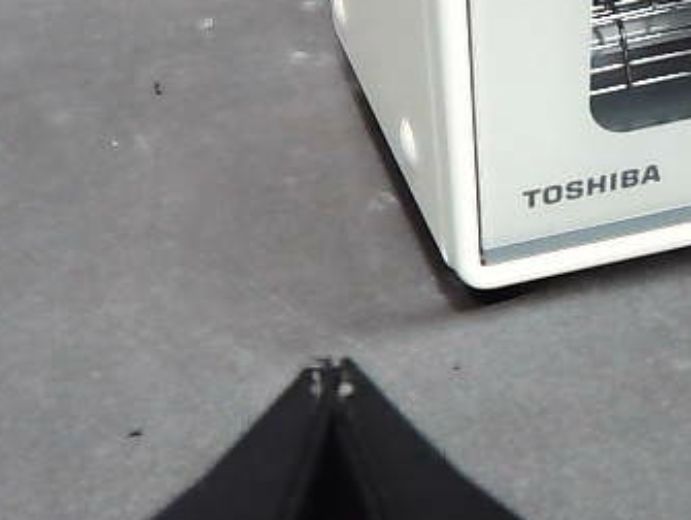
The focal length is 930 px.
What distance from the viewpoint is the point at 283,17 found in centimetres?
52.9

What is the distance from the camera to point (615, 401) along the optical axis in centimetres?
27.3

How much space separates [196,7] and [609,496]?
40.8cm

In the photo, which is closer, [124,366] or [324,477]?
[324,477]

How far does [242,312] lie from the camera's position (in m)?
0.325

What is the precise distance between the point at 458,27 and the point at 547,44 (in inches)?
0.97

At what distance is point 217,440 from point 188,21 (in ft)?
1.080

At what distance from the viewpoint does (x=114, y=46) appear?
0.526 m

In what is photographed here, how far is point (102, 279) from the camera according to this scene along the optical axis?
35.0 cm

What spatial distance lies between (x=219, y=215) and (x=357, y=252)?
66 mm

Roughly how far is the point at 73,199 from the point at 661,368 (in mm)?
247

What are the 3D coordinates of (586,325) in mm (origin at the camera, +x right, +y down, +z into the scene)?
(76, 20, 299)

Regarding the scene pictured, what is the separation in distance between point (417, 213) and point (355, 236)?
0.026 metres

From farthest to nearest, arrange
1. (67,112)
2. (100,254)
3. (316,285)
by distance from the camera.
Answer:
(67,112) > (100,254) > (316,285)

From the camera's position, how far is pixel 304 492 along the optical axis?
3.77 inches

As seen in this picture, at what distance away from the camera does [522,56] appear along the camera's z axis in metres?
0.240

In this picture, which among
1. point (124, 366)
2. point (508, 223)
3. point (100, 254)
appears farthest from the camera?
point (100, 254)

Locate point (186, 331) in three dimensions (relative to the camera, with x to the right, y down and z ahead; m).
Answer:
(-0.054, 0.024, 0.321)

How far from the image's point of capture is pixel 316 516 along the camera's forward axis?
10.7 centimetres

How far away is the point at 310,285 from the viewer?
1.091ft

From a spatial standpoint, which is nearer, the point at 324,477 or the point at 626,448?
the point at 324,477

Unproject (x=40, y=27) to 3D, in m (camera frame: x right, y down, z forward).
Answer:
(-0.187, -0.142, 0.564)

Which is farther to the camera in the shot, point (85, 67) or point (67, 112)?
point (85, 67)
